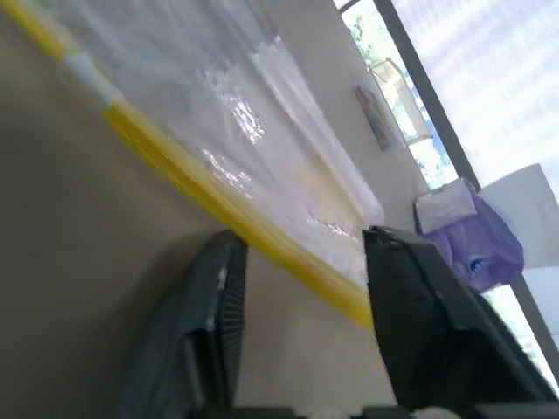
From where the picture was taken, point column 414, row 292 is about 67 millimeters away.
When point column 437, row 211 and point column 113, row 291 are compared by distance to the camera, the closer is point column 113, row 291.
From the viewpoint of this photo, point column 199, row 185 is 84 millimeters away.
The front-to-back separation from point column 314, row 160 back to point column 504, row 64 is 507 millimeters.
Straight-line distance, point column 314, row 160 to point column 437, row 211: 238 millimeters.
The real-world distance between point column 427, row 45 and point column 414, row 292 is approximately 832 millimeters.
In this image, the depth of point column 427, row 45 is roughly 743 millimeters.
